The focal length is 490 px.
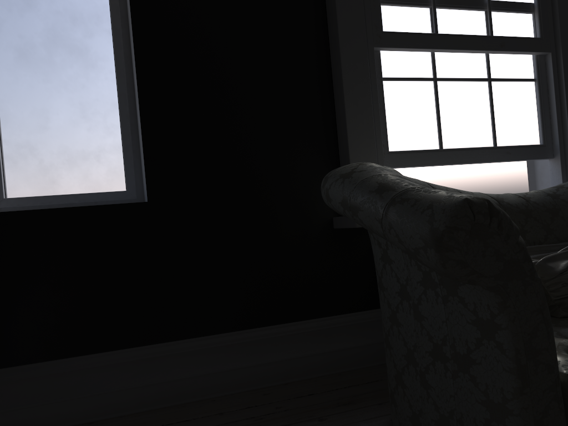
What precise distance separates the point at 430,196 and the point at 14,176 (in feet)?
7.66

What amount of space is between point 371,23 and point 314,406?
2188mm

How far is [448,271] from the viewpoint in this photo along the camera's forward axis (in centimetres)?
126

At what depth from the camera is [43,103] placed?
9.10ft

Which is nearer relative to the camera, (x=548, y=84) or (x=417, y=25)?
(x=417, y=25)

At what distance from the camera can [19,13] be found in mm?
2746

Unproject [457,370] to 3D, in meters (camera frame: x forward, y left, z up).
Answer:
(1.53, -0.54, -0.46)

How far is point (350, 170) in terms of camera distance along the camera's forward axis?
185 cm

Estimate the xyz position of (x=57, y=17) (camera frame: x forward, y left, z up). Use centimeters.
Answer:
(281, 129, 117)

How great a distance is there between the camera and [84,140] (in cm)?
284

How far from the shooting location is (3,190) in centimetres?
266

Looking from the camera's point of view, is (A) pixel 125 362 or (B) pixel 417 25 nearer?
(A) pixel 125 362

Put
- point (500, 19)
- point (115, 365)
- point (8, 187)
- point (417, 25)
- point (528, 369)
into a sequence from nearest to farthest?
1. point (528, 369)
2. point (115, 365)
3. point (8, 187)
4. point (417, 25)
5. point (500, 19)

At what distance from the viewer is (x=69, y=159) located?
2.81m

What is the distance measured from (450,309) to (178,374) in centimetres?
163

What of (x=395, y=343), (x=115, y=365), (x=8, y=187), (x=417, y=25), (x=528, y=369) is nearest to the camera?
(x=528, y=369)

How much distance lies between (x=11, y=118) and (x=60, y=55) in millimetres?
453

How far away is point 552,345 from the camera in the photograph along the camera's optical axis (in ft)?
4.34

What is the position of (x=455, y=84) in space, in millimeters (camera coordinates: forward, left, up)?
(3204, -1118, 904)

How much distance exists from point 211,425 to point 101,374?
0.65 meters

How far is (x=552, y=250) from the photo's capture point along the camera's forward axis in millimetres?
2410

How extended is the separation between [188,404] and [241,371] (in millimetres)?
325

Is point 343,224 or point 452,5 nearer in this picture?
point 343,224
